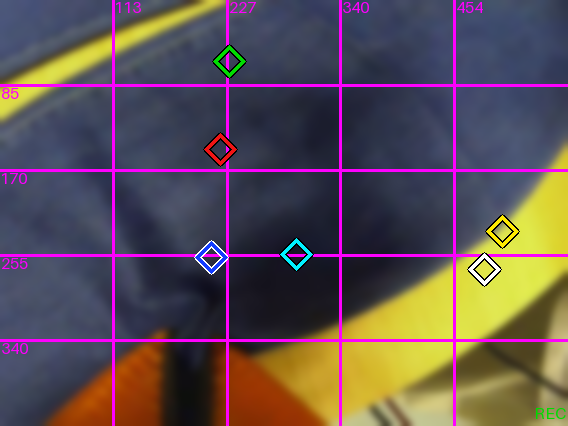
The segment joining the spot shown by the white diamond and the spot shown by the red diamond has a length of 144 mm.
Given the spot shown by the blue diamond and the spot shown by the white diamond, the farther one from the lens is the spot shown by the white diamond.
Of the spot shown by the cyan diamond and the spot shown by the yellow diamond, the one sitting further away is the spot shown by the yellow diamond.
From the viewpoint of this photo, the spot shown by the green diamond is 176 mm away.
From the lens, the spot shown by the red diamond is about 163 mm away.
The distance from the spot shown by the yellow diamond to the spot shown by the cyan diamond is 116 mm.
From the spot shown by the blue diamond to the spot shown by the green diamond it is 107 mm.
